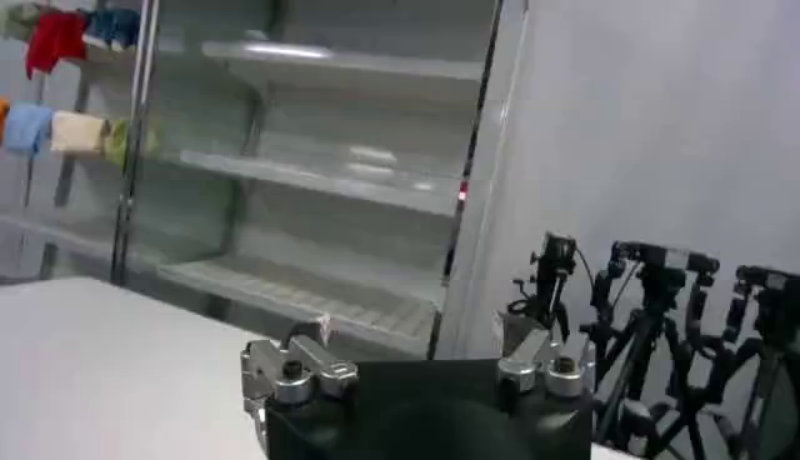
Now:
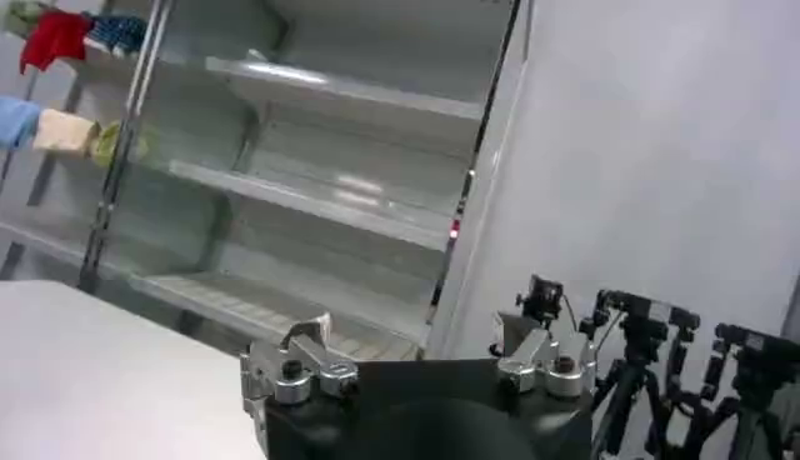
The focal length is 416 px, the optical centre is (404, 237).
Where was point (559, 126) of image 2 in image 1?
[565, 78]
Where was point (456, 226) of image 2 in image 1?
[464, 188]
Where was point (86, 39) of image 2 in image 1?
[85, 37]
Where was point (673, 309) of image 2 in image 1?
[690, 255]
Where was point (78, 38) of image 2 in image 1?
[77, 36]
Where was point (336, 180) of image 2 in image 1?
[344, 154]
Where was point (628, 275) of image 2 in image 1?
[644, 225]
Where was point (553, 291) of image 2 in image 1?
[566, 248]
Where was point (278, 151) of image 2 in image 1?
[284, 131]
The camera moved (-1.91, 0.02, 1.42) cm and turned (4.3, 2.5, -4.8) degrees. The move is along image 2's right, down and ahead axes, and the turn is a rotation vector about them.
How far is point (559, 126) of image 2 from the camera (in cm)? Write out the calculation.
Same point in image 1: (565, 78)
Lens distortion: small
Without the rotation = (565, 78) rotated by (-4.3, -2.5, 4.8) degrees = (552, 128)
Disparity in x = 552 - 559 = -7 px, too small to triangulate
Estimated depth: about 147.3 cm
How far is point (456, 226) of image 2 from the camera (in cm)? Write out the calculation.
Same point in image 1: (464, 188)
Lens distortion: small
Without the rotation = (464, 188) rotated by (-4.3, -2.5, 4.8) degrees = (448, 224)
Disparity in x = 448 - 456 = -8 px, too small to triangulate
Estimated depth: about 90.4 cm
